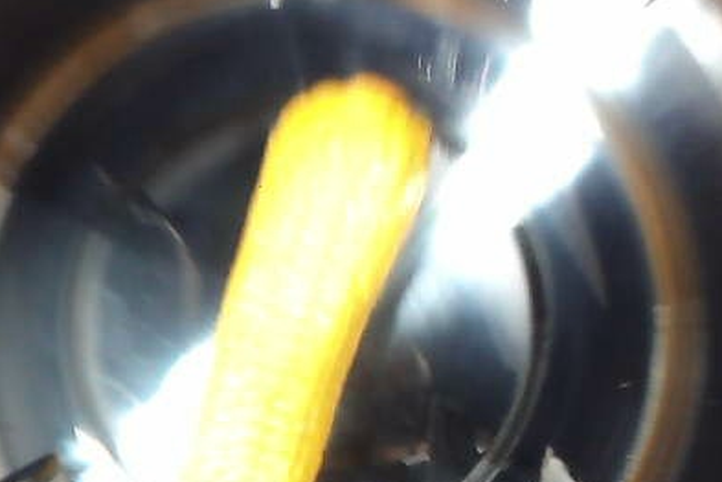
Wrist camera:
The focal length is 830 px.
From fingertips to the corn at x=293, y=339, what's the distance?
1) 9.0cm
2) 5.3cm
2

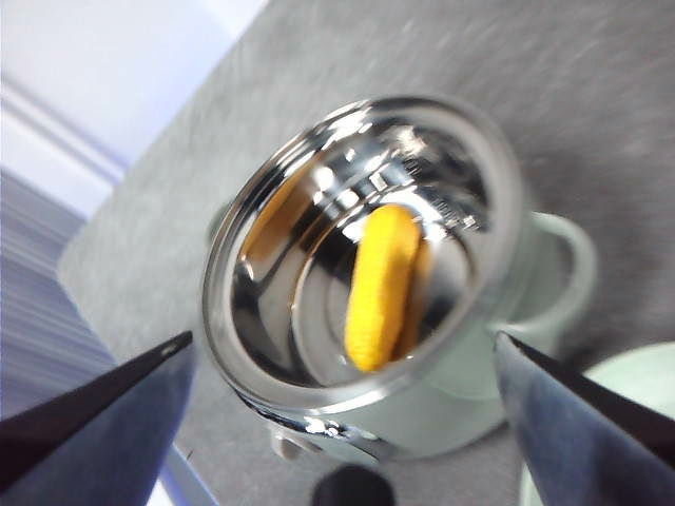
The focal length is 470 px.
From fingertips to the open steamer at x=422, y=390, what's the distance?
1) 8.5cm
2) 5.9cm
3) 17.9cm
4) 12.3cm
4

